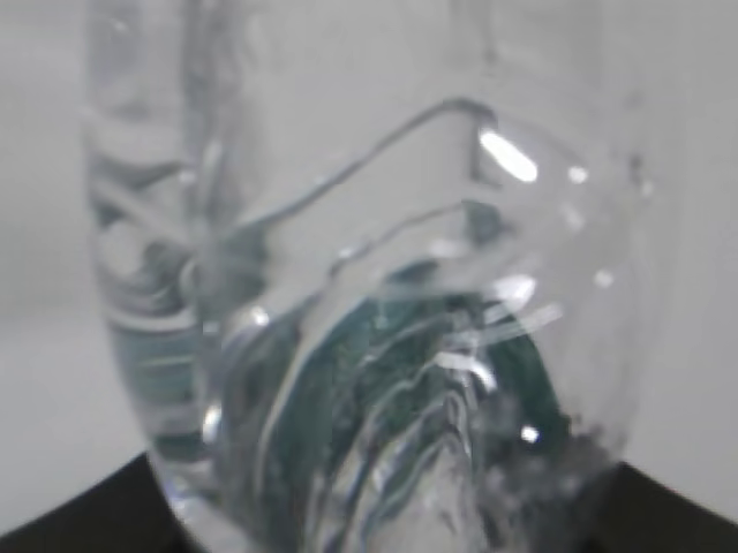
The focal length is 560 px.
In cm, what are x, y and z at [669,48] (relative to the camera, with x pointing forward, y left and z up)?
(34.9, -18.2, 12.7)

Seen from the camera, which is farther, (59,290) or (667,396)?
(667,396)

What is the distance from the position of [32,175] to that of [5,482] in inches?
6.03

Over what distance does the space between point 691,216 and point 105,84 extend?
324mm

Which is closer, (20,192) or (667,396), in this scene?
(20,192)

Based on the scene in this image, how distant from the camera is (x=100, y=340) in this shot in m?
0.316

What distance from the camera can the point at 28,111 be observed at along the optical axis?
256 millimetres

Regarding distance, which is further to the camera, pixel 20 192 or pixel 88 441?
pixel 88 441

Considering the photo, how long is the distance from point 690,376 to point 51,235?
1.228 ft

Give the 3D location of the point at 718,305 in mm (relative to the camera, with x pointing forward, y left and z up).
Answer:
(348, -212, -31)

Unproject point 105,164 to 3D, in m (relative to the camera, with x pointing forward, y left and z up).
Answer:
(0.288, 0.135, 0.046)

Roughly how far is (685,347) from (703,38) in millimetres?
189

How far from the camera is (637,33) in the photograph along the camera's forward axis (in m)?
0.344

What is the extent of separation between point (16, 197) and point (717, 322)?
38.9 cm

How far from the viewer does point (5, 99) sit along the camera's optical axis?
0.246 meters

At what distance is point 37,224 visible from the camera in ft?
0.886

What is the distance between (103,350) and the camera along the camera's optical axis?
1.047ft

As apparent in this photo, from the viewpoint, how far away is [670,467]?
0.367 meters

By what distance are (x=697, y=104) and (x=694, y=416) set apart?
0.193 m

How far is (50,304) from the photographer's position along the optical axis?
0.285 metres

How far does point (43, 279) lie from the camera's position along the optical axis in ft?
0.914
